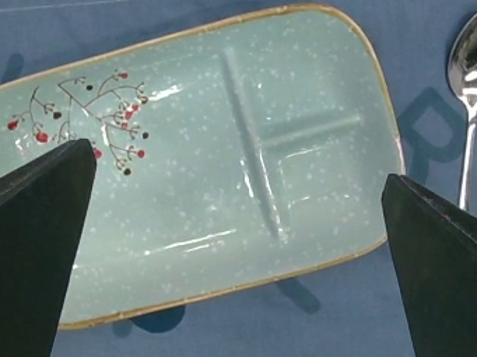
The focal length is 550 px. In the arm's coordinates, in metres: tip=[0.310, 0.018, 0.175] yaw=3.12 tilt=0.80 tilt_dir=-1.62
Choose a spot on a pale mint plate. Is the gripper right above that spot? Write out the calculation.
Pale mint plate: at (244, 132)
Spot straight below the gripper: (232, 132)
Gap right in the picture ≈ 0.006 m
Gap up in the picture ≈ 0.000 m
Picture right, in the arm's axes = (cos(yaw), sin(yaw)) = (cos(3.12), sin(3.12)) = (-1.000, 0.022)
Picture up, in the arm's axes = (-sin(yaw), cos(yaw)) = (-0.022, -1.000)
Move = gap right × picture right + gap up × picture up = 0.006 × (-1.000, 0.022) + 0.000 × (-0.022, -1.000) = (-0.006, 0.000) m
Target = tip + move = (0.310, 0.018) + (-0.006, 0.000) = (0.304, 0.018) m
Distance to move = √((-0.006)² + 0.000²) = 0.006 m
Lined up (within 0.02 m)? 0.006 < 0.02, so yes
